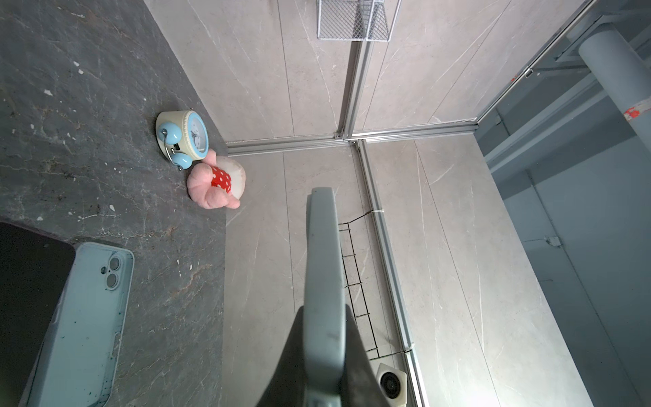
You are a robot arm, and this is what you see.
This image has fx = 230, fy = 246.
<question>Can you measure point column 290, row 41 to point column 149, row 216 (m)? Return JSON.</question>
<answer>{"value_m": 0.434}</answer>
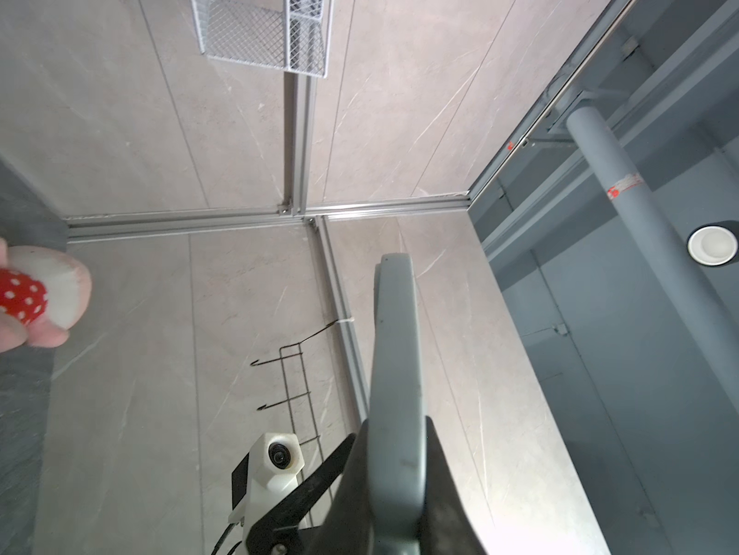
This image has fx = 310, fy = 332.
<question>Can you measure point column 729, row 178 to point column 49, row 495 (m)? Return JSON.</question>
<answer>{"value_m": 2.922}</answer>
